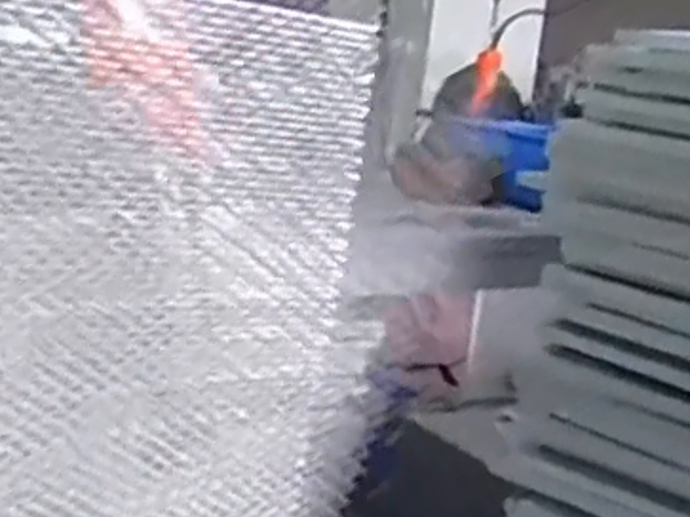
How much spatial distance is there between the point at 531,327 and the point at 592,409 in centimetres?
6.9

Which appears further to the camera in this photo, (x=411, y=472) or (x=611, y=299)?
(x=411, y=472)

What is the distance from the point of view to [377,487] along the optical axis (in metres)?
1.38

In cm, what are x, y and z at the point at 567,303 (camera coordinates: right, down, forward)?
(14.7, 3.0, 71.3)

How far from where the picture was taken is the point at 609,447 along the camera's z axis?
0.71 m

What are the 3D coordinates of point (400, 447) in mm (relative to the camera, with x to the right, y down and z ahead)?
(69, 238, 1342)

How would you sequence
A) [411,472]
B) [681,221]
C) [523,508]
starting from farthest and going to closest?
[411,472] → [523,508] → [681,221]

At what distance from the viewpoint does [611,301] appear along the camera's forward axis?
0.69m

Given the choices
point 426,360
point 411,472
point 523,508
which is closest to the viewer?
point 523,508

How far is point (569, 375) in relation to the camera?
71.9cm

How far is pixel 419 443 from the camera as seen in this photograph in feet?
4.29

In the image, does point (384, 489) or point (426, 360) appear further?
point (426, 360)

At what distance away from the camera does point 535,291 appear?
0.74 meters

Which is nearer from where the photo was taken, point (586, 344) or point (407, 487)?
point (586, 344)

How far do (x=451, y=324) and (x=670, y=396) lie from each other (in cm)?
122.6

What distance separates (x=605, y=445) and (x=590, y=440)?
14mm

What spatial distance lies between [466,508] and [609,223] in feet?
2.12

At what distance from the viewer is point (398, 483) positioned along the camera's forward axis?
4.460 ft

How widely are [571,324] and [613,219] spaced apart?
7.5 centimetres

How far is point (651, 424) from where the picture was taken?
0.67 meters

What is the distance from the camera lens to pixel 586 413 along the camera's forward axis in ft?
2.35

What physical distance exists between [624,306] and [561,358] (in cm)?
5.9

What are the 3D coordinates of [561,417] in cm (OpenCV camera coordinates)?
(14.8, 10.9, 73.9)
